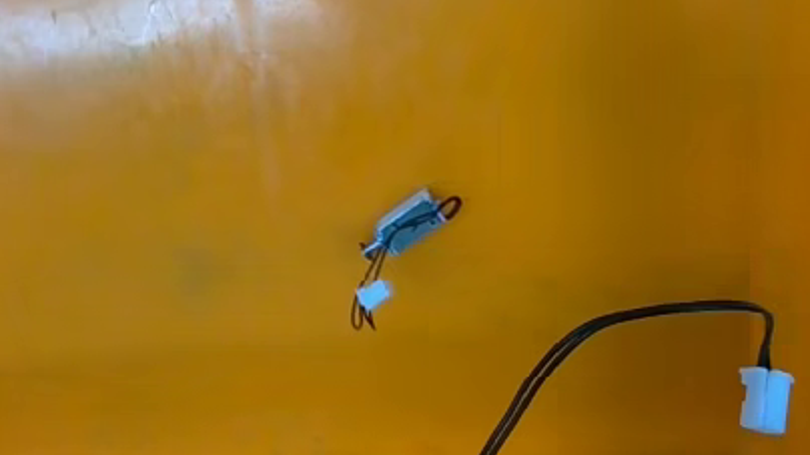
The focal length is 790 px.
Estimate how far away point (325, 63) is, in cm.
24.1
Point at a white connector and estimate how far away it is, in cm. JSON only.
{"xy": [764, 399], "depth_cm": 25.1}
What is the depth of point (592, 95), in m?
0.24
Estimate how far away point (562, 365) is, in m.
0.27
